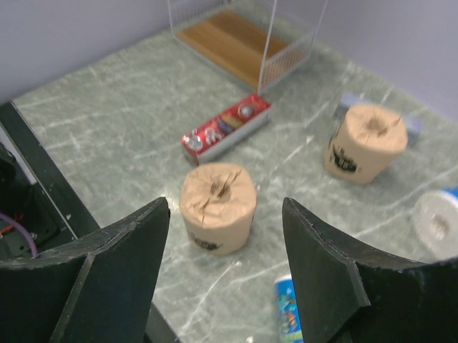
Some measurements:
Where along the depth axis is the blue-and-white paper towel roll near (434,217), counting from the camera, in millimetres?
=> ~440 mm
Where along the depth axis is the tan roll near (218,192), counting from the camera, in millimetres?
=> ~395 mm
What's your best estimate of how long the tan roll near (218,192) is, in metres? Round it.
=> ~0.14 m
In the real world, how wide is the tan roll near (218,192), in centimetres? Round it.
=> ~10 cm
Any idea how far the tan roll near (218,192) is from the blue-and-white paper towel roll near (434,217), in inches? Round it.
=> ~14 in
